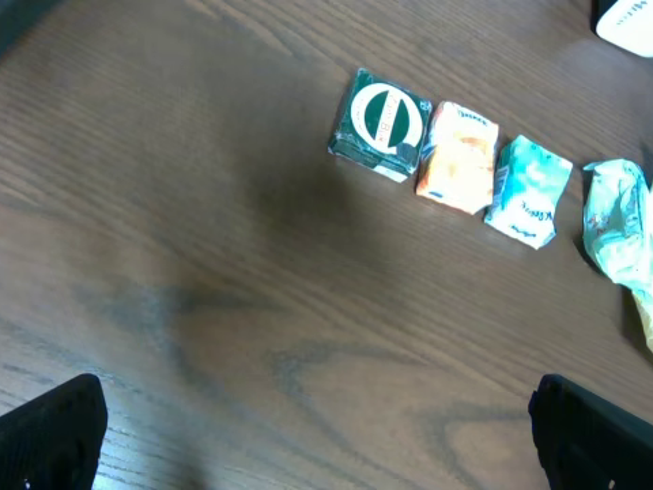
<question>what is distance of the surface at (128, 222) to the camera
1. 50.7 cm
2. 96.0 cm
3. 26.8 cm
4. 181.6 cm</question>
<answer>3. 26.8 cm</answer>
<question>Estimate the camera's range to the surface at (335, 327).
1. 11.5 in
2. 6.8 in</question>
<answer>1. 11.5 in</answer>
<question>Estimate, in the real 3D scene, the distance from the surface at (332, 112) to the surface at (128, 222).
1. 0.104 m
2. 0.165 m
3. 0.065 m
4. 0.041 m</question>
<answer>2. 0.165 m</answer>
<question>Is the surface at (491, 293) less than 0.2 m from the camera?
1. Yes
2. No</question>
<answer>2. No</answer>
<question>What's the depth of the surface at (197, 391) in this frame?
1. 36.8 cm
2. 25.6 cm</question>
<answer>2. 25.6 cm</answer>
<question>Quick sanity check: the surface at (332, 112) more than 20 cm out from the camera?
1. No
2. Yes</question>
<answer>2. Yes</answer>
